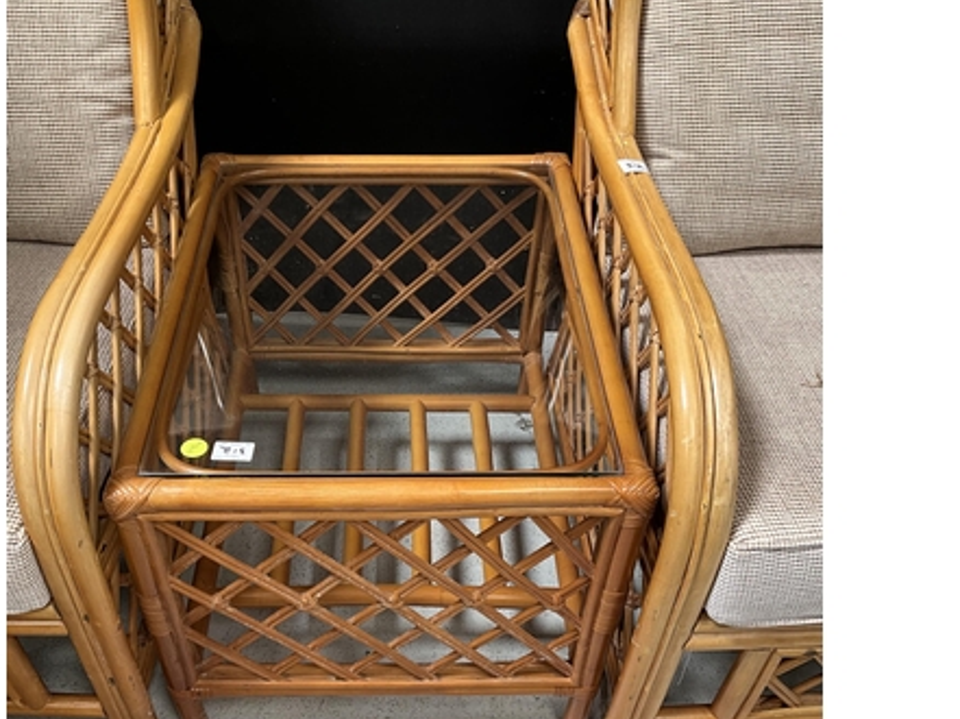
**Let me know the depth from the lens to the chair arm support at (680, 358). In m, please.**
1.291

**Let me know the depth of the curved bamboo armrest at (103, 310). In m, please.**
1.322

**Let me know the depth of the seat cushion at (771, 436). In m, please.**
1.375

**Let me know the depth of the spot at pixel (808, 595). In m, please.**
1.329

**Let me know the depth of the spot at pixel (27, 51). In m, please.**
1.509

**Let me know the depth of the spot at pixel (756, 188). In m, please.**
1.572

